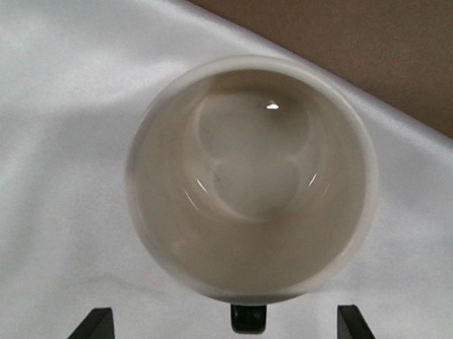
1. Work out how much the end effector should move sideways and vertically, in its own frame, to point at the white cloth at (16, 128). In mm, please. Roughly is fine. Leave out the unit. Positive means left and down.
+127, -76
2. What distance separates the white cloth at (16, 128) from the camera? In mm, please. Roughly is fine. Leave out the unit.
230
